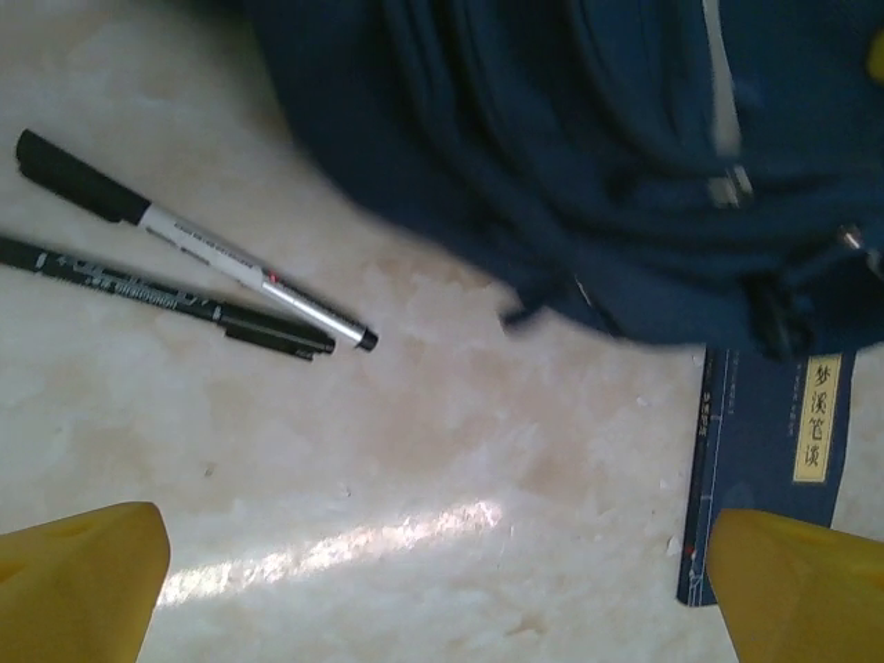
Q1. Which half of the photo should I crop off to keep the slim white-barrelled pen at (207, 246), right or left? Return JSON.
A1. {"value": "right"}

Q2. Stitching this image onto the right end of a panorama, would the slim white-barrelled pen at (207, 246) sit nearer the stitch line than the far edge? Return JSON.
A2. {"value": "yes"}

